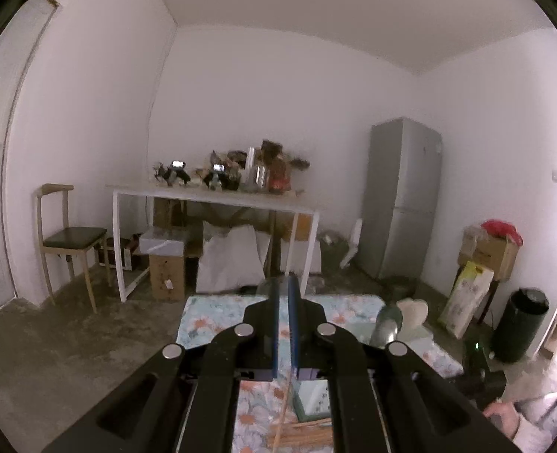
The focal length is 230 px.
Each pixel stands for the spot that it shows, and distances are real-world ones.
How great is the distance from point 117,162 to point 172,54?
149.8 cm

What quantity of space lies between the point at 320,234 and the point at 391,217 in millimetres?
752

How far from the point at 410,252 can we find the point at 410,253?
1.8 cm

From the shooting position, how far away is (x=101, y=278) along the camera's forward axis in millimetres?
1336

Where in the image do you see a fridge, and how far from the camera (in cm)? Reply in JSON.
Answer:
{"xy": [402, 200], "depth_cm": 194.1}

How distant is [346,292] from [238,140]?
177.7 cm

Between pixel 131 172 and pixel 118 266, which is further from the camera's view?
pixel 131 172

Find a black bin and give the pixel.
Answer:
[521, 322]

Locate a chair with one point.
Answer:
[71,240]

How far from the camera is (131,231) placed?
207.1cm

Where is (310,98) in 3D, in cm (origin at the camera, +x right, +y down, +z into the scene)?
(34.8, -141.2, 223.4)

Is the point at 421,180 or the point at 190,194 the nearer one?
the point at 190,194

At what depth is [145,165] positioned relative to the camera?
7.031ft

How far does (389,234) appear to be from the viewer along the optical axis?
1991 mm

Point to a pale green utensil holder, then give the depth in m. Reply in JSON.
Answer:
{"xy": [313, 396], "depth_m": 0.238}

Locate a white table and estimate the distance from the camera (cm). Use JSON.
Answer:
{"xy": [213, 198], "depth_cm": 110.7}

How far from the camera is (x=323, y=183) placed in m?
2.404

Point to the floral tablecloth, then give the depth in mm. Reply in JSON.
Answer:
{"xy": [213, 315], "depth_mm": 493}

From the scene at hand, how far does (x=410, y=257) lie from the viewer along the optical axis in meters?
2.094

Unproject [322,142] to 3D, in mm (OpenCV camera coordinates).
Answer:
(474, -904, 2329)

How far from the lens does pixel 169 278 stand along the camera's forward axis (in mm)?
1313

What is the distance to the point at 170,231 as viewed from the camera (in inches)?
58.15
